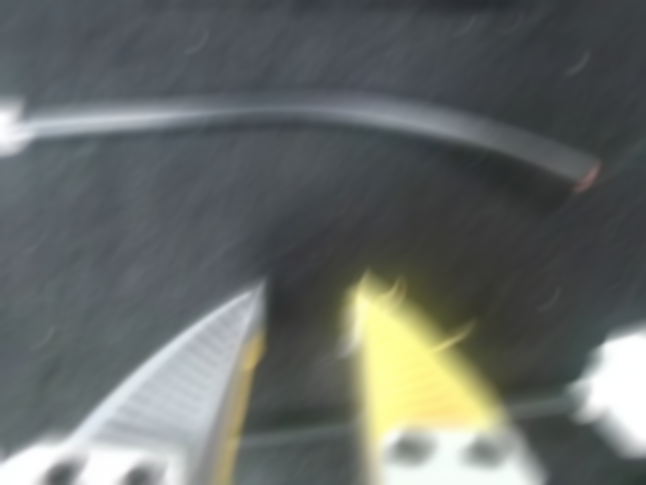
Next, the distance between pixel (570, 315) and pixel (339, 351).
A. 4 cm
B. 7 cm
B. 7 cm
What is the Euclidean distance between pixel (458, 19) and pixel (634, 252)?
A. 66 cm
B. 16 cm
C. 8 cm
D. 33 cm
C. 8 cm
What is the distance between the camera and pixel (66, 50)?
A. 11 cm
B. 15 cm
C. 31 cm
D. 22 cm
A. 11 cm
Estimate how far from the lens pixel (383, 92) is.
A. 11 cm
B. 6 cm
A. 11 cm
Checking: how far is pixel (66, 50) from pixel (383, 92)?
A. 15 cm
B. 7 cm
B. 7 cm
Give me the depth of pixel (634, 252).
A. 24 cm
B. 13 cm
B. 13 cm
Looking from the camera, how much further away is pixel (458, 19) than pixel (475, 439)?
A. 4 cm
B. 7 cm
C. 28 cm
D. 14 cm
A. 4 cm
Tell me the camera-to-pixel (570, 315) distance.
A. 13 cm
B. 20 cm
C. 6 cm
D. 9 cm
A. 13 cm
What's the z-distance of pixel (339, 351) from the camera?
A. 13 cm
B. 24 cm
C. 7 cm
A. 13 cm
